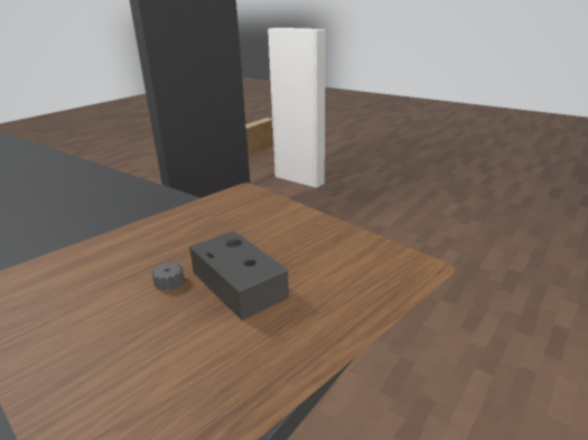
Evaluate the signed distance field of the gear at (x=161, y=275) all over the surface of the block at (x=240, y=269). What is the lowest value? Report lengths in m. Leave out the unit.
0.014
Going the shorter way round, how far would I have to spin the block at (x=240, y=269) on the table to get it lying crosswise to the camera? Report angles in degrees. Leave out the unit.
53
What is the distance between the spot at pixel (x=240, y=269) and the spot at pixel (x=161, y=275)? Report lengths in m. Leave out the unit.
0.102
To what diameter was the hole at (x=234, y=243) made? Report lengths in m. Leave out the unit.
0.020
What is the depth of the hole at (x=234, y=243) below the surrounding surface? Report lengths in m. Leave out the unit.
0.006
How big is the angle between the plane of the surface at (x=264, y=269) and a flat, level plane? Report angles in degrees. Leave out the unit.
0
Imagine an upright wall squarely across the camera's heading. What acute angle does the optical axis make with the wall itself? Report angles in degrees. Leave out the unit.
63
